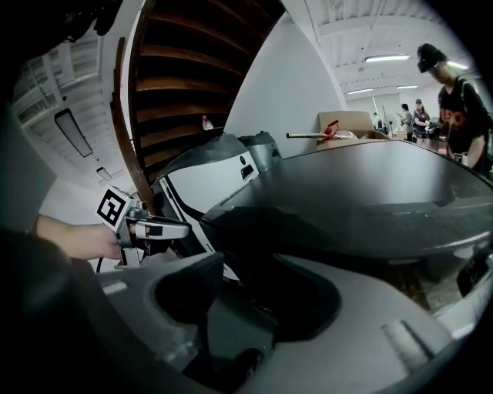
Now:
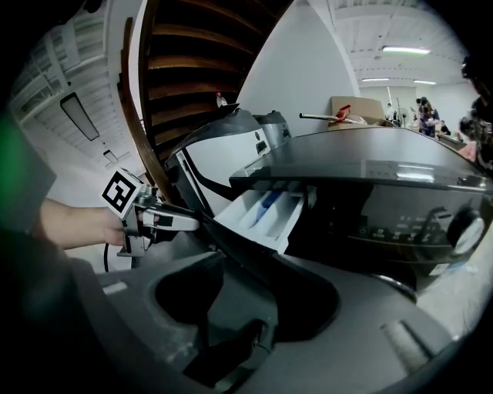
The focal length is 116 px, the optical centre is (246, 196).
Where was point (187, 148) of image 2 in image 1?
[169, 175]
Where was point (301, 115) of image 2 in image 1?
[288, 135]
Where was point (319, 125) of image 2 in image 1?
[307, 144]
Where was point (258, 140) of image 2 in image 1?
[243, 164]
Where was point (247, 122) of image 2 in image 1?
[231, 147]
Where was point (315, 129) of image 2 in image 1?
[303, 149]
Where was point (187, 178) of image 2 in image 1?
[171, 205]
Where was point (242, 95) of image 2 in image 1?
[231, 116]
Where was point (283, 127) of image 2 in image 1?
[271, 147]
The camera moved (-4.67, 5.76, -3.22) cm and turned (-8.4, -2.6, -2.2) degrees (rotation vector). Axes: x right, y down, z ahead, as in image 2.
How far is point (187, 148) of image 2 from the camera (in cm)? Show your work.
Match in image 1: (169, 175)
Lens distortion: too large to triangulate
Depth: about 54.0 cm
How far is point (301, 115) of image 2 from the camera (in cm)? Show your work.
Match in image 1: (288, 135)
Lens distortion: too large to triangulate
Depth: about 66.3 cm
